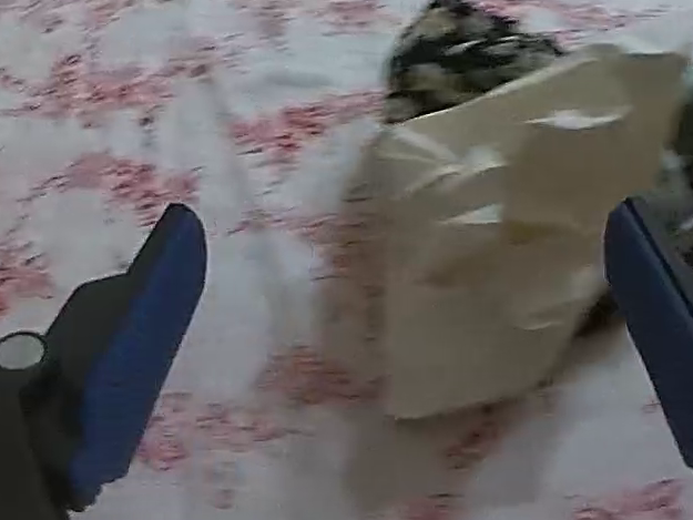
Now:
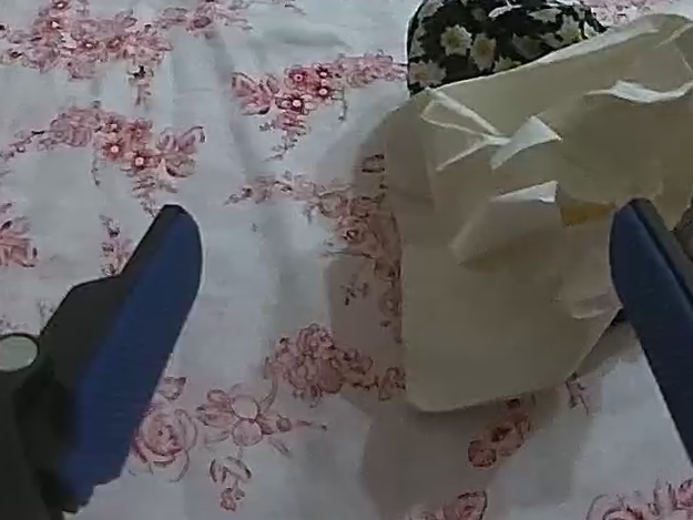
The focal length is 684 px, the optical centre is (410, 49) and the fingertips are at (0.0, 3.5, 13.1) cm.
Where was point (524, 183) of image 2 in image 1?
[468, 208]
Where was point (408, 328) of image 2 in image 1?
[390, 343]
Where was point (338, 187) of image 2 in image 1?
[326, 217]
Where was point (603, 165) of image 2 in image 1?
[547, 188]
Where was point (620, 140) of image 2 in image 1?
[563, 163]
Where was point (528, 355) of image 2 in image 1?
[495, 365]
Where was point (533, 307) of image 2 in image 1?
[493, 320]
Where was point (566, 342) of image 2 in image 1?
[529, 351]
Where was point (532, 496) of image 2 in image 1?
[502, 497]
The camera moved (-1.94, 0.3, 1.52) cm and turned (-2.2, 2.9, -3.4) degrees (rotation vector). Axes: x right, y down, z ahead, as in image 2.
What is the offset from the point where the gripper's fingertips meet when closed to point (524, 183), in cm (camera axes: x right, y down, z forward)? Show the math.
Match in image 1: (468, 208)
Lens distortion: small
Corrected for the turn = (468, 208) rotated by (2.2, -2.9, 3.4) degrees = (424, 182)
Shift in x = 424 - 524 = -100 px
Pixels from centre = 424 - 410 = 14 px
Depth = (focal length * move right - pixels from centre * move ahead) / shift = (684 * (-1.94) - 14 * 1.52) / (-100) = (-1326.96 - 21.28) / (-100) = -1348.24 / (-100) = 13.5 cm
Right of the camera = (x - centre x) * depth / focal length = (524 - 410) * 13.5 / 684 = 2.2 cm
Down from the camera = (y - centre y) * depth / focal length = (183 - 49) * 13.5 / 684 = 2.6 cm
From the fingertips = (right, down, depth) - fingertips = (2.2, 2.6, 13.5) - (0.0, 3.5, 13.1) = (2.2, -0.9, 0.4) cm
Between the fingers? maybe
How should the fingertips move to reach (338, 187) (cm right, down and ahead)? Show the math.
Match in image 1: (326, 217)
Lens distortion: small
Corrected for the turn = (326, 217) rotated by (2.2, -2.9, 3.4) degrees = (282, 184)
Shift in x = 282 - 338 = -56 px
Pixels from centre = 282 - 410 = -128 px
Depth = (focal length * move right - pixels from centre * move ahead) / shift = (684 * (-1.94) - (-128) * 1.52) / (-56) = (-1326.96 - (-194.56)) / (-56) = -1132.4 / (-56) = 20.2 cm
Right of the camera = (x - centre x) * depth / focal length = (338 - 410) * 20.2 / 684 = -2.1 cm
Down from the camera = (y - centre y) * depth / focal length = (187 - 49) * 20.2 / 684 = 4.1 cm
From the fingertips = (right, down, depth) - fingertips = (-2.1, 4.1, 20.2) - (0.0, 3.5, 13.1) = (-2.1, 0.6, 7.1) cm
Between the fingers? no
